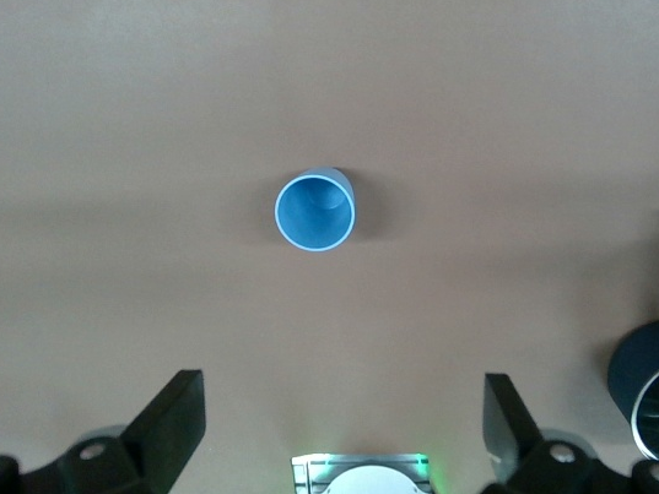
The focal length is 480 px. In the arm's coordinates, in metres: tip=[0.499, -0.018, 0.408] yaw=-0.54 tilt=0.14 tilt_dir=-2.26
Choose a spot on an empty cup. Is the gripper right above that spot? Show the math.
Empty cup: at (314, 211)
Spot straight below the gripper: (374, 173)
Gap right in the image ≈ -0.070 m
Gap up in the image ≈ -0.042 m
Image right, in the arm's axes = (cos(yaw), sin(yaw)) = (cos(-0.54), sin(-0.54)) = (0.858, -0.514)
Image up, in the arm's axes = (-sin(yaw), cos(yaw)) = (0.514, 0.858)
Move = gap right × image right + gap up × image up = -0.070 × (0.858, -0.514) + (-0.042) × (0.514, 0.858) = (-0.082, 0.000) m
New position = tip + move = (0.499, -0.018) + (-0.082, 0.000) = (0.417, -0.018) m
Length of the move = √((-0.082)² + 0.000²) = 0.082 m
Lined up (within 0.02 m)? 0.082 ≥ 0.02, so no
